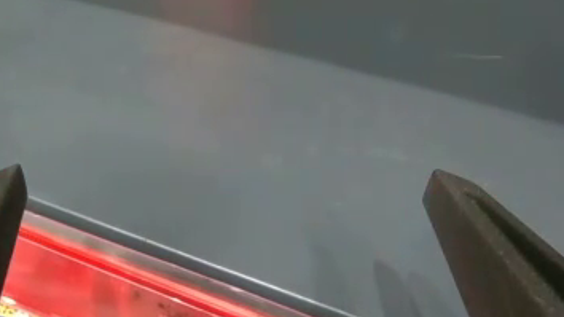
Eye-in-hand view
Relative to the camera, pixel (246, 77) sits at a depth of 23.3 cm.
Relative to the camera, pixel (349, 236) sits at a depth of 18.1 cm.
Relative to the camera, pixel (437, 40) sits at a depth of 26.8 cm.
Relative to the camera, pixel (278, 223) sits at a depth of 18.0 cm.
Relative to the camera, pixel (187, 203) sits at a depth of 18.0 cm.
Relative to the camera, pixel (209, 7) sits at a depth of 26.7 cm.
Measured in 3D, the distance from pixel (349, 236) to pixel (437, 40) is 12.8 cm.
Pixel (346, 37) has a depth from the camera of 26.2 cm.
